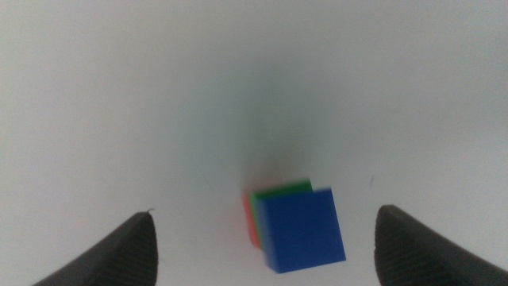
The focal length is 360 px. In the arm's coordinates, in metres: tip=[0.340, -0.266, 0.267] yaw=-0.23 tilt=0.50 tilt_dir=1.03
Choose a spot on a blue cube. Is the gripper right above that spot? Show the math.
Blue cube: at (300, 230)
Where the gripper would land: (219, 202)
Offset right in the picture ~ 0.046 m
Offset up in the picture ~ -0.015 m
Picture right, in the arm's axes = (cos(yaw), sin(yaw)) = (cos(-0.23), sin(-0.23)) = (0.974, -0.228)
Picture up, in the arm's axes = (-sin(yaw), cos(yaw)) = (0.228, 0.974)
Move = offset right * picture right + offset up * picture up = 0.046 * (0.974, -0.228) + (-0.015) * (0.228, 0.974) = (0.041, -0.025) m
New position = tip + move = (0.340, -0.266) + (0.041, -0.025) = (0.381, -0.291) m
Length of the move = sqrt(0.041**2 + (-0.025)**2) = 0.048 m
Lined up (within 0.02 m)? 0.048 >= 0.02, so no
